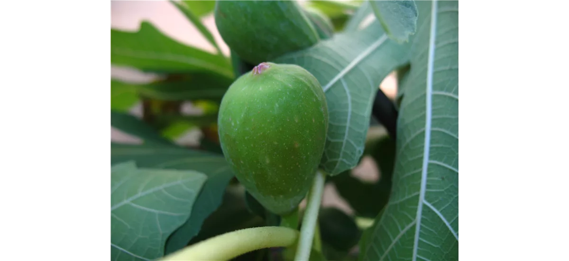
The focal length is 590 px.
How far from the camera would you say the point at [268, 6] is? No need to be exact. 23 centimetres
what's the real distance the point at [268, 6] to the unripe fig at [275, 133]
No need to be exact. 6 centimetres
Of the two, the unripe fig at [275, 133] and the point at [439, 79], which is closest to the camera? the unripe fig at [275, 133]
Give me the range from the camera to the point at [347, 91]. No need to be exact. 24 centimetres
What's the z-distance of the point at [271, 172] from the camera? No need to be exact. 19 centimetres
How long would a straight line from the point at [271, 172] to the point at [439, 79] be? No need to be exact. 9 centimetres
